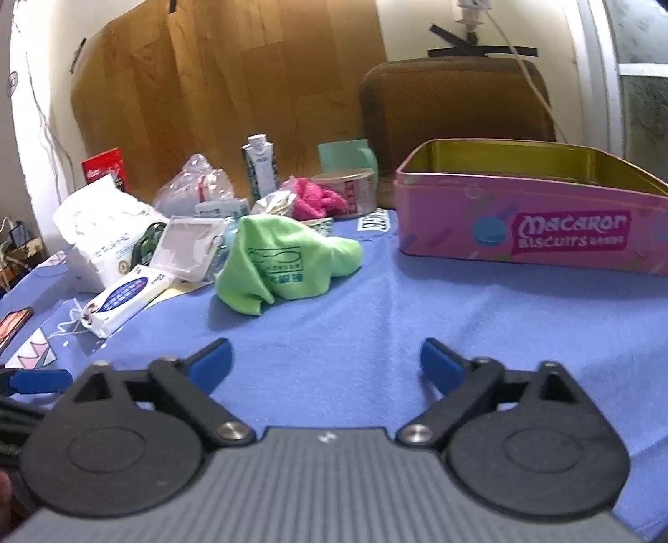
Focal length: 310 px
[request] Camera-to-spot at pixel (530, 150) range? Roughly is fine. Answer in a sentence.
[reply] The camera is 0.40 m from the spot at pixel (530, 150).
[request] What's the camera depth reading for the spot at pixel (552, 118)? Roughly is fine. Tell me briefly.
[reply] About 0.43 m from the camera.
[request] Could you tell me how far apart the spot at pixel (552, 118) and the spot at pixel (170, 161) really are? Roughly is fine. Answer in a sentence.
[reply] I'd say 0.80 m.
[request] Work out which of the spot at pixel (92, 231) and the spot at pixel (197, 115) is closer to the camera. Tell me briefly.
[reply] Looks like the spot at pixel (92, 231).
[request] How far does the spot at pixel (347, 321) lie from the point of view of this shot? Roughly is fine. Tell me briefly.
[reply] Maybe 0.20 m.
